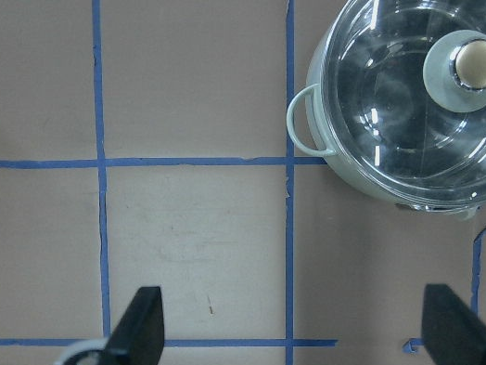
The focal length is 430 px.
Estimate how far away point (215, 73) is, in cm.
54.1
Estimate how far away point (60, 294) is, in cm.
56.6
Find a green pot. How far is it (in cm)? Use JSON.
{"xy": [329, 151], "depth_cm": 42.3}
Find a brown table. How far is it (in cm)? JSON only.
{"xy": [189, 63], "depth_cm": 54.0}
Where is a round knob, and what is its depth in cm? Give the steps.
Location: (476, 63)
Opposite edges: (479, 40), (479, 89)
Size in pixels = 89 − 40 = 49 px
Real size ≈ 3.9 cm
Distance from the camera = focal length × real size / size in pixels = 430 × 3.9 / 49 = 34.2 cm
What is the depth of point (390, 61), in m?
0.493
